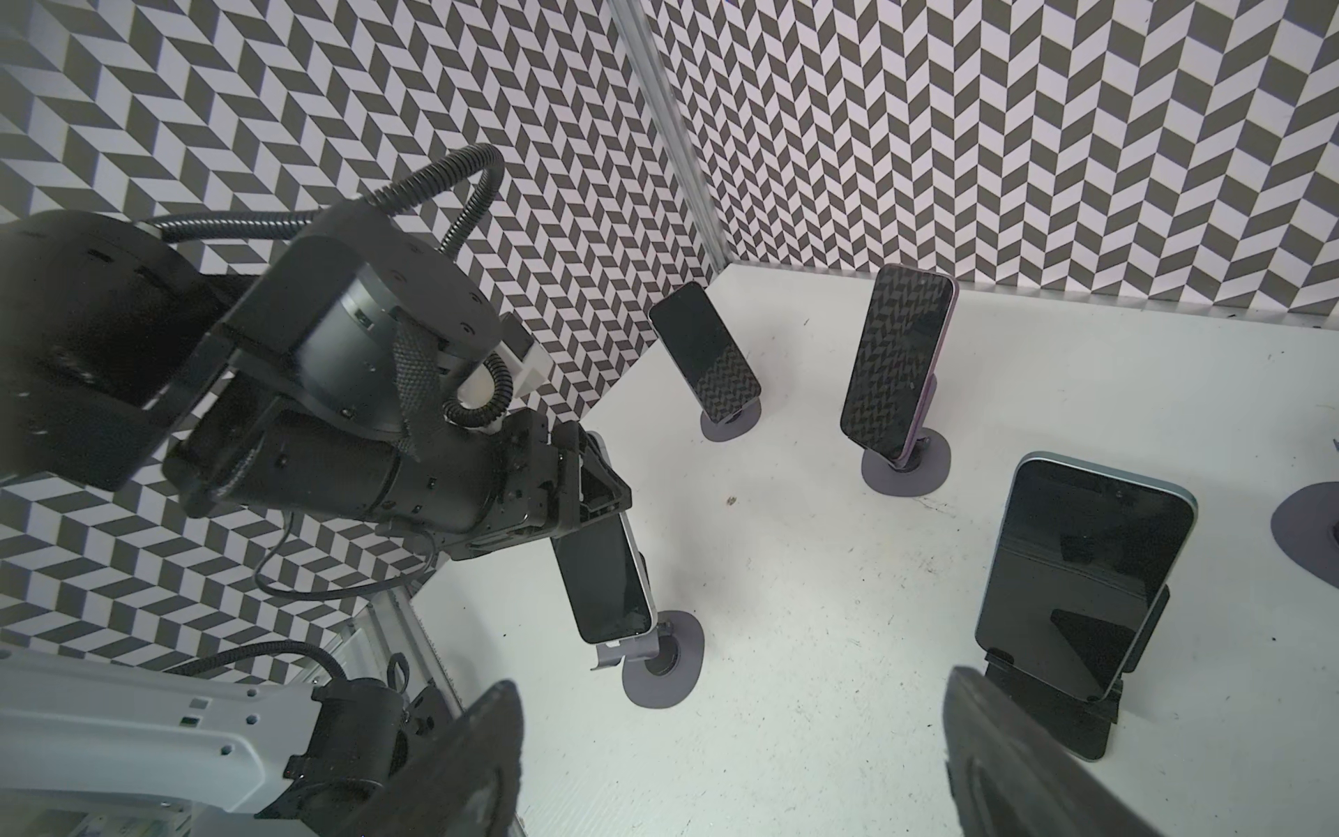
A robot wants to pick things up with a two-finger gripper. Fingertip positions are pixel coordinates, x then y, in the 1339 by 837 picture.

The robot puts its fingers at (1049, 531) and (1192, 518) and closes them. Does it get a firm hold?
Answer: No

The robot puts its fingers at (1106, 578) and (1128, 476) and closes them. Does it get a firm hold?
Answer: Yes

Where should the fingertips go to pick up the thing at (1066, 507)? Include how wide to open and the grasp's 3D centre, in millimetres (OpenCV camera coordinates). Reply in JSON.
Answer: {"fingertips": [[1001, 486], [1204, 534]], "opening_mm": 84, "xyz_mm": [194, 32, 241]}

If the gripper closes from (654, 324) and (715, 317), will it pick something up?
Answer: No

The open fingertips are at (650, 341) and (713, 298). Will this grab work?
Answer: Yes

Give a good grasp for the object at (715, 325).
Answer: [[653, 341], [713, 301]]

